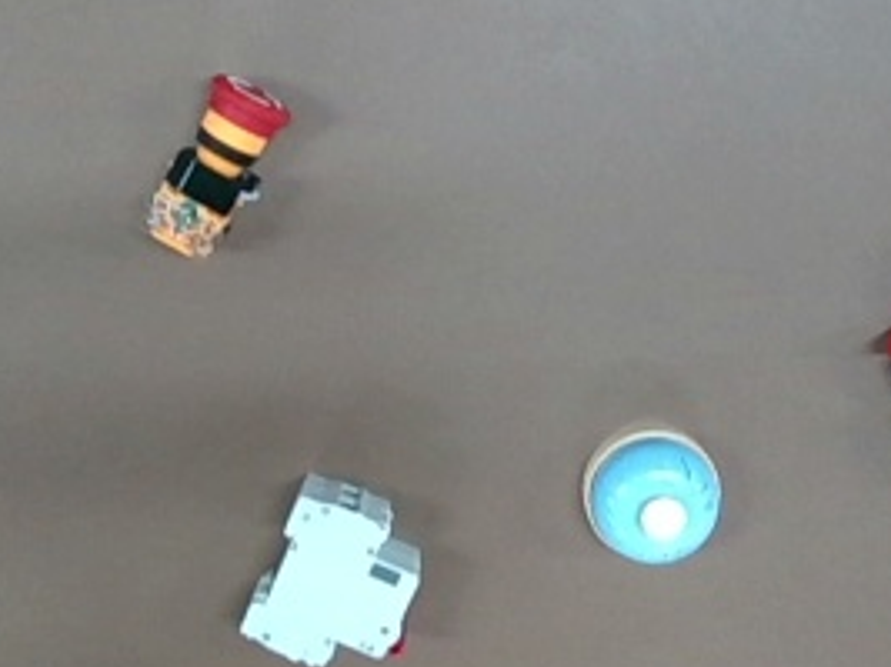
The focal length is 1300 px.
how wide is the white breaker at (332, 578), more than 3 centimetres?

yep

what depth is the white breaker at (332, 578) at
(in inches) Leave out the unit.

23.2

